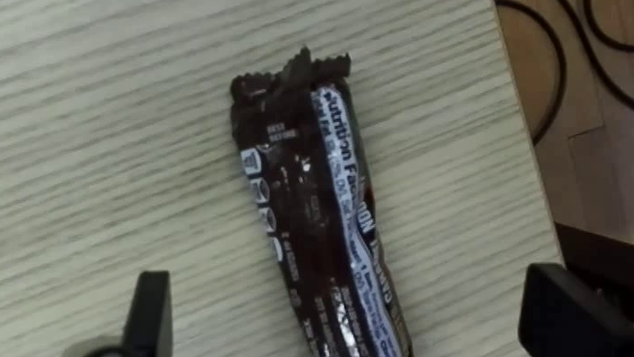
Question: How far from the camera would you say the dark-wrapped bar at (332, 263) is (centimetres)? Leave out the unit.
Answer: 17.9

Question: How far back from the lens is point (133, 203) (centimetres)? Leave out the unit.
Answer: 19.0

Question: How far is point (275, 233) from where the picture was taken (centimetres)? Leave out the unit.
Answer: 18.1

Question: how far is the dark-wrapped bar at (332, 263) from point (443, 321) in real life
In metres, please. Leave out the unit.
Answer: 0.058

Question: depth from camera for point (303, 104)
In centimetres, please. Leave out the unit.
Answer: 17.4

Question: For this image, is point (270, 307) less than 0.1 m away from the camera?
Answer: no

